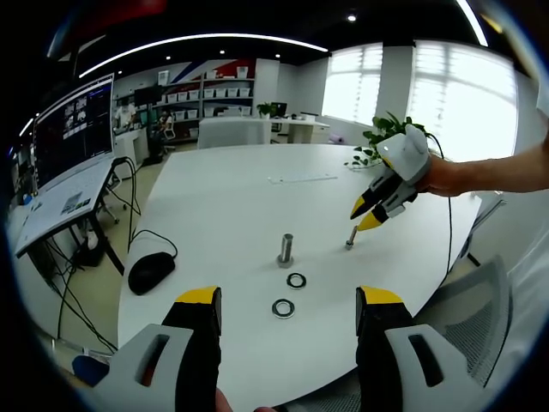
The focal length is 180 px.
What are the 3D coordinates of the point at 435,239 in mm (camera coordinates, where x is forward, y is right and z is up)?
(439, 490, -96)

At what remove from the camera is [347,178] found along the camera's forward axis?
29.91 inches

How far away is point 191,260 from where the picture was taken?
0.320 m

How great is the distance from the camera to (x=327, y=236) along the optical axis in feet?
1.392

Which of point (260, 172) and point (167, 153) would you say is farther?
point (167, 153)

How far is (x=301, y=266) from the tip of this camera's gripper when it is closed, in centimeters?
23.3

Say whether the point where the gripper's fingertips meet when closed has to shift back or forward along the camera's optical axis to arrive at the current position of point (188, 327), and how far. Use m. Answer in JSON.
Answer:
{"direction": "back", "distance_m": 0.056}

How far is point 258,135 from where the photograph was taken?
1.136 m

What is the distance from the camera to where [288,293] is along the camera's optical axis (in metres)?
0.288

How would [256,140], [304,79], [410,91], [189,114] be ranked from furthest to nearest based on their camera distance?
[304,79], [189,114], [410,91], [256,140]

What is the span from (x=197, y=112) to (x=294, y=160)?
13.796 ft

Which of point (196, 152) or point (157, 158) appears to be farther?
point (157, 158)

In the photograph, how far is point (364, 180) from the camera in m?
0.773

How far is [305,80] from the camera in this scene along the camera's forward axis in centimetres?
411.0

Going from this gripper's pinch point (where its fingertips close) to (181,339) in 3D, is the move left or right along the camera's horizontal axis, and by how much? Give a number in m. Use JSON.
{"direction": "left", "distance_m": 0.046}

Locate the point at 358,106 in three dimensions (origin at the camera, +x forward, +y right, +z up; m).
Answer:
(2.872, 1.407, 1.968)

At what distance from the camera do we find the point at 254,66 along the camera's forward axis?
3756 mm

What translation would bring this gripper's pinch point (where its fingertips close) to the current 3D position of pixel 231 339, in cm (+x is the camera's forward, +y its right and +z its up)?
(9.0, -8.2, -12.9)

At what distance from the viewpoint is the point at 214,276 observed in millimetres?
298

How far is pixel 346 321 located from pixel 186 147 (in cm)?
447.5

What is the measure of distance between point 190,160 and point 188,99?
13.371ft

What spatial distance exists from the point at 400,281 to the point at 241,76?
16.936ft

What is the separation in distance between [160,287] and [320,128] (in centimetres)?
328.5

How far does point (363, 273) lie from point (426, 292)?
168 millimetres

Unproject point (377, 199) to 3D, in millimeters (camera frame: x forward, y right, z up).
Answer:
(317, 175, 19)

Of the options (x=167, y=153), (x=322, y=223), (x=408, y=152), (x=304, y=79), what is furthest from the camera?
(x=304, y=79)

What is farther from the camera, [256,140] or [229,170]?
[256,140]
